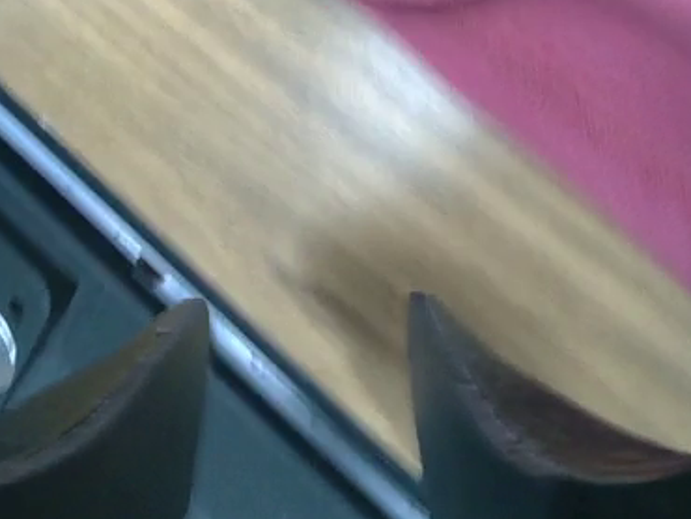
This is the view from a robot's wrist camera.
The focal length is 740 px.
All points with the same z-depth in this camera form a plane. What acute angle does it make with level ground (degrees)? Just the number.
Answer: 29
